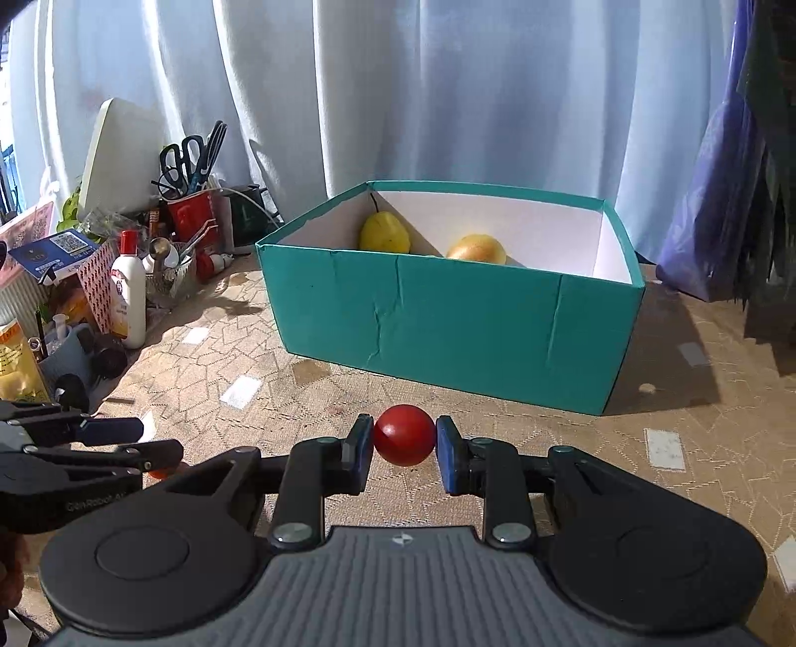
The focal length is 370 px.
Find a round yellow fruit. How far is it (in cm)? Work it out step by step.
Pixel: (477, 249)
Edge pixels: (454, 244), (505, 250)
Apparent size = sqrt((505 - 454)**2 + (250 - 244)**2) = 51 px
True size ~ 5.6 cm
Distance from the camera = focal length * true size / apparent size = 370 * 5.6 / 51 = 40.6 cm
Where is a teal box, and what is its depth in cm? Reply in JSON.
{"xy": [447, 318], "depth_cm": 24.8}
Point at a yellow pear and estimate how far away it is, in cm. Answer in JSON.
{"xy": [384, 234], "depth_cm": 41.3}
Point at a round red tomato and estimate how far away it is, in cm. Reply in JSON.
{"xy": [404, 435], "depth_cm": 12.0}
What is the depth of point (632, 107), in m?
0.408
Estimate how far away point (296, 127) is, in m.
0.495
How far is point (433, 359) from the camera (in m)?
0.274
